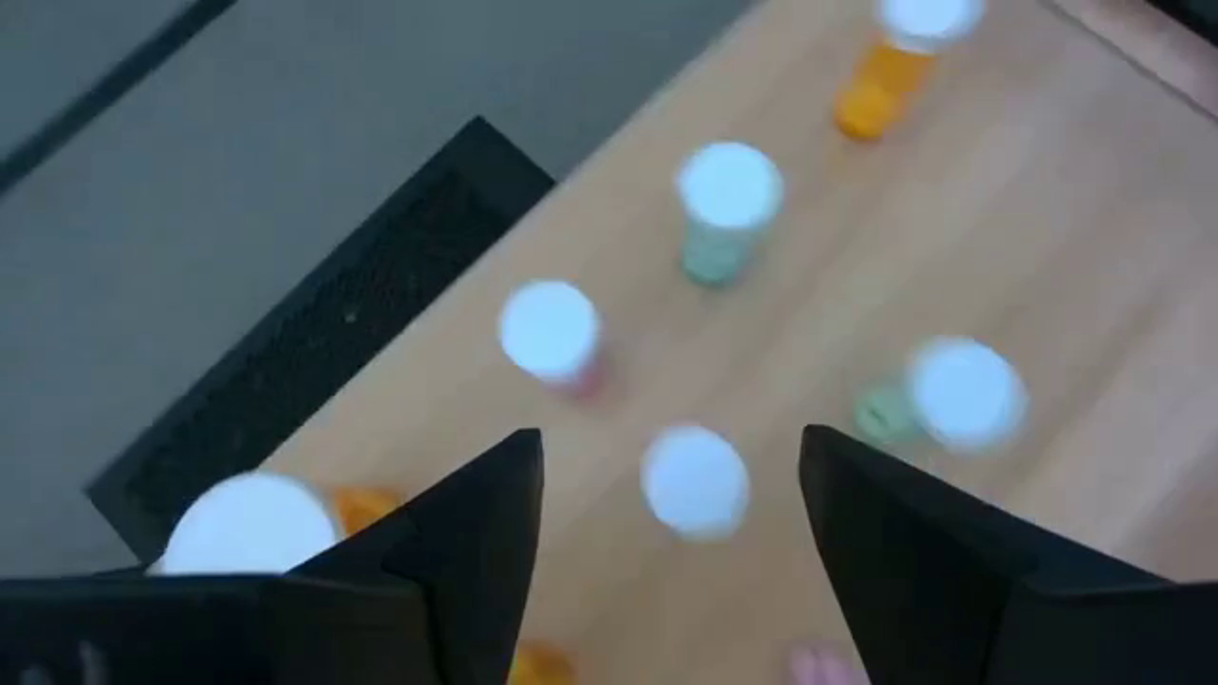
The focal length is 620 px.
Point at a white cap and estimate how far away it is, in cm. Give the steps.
Position in the image: (695, 474)
Opposite edges: (695, 427), (695, 537)
Size in the image = 537 − 427 = 110 px
True size ≈ 2.7 cm
Depth = focal length × true size ÷ size in the image = 620 × 2.7 ÷ 110 = 15.2 cm
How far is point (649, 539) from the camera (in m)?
0.211
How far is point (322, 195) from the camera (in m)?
1.300
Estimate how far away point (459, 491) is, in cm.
7.9
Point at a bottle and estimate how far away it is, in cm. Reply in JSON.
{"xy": [872, 107], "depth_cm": 22.5}
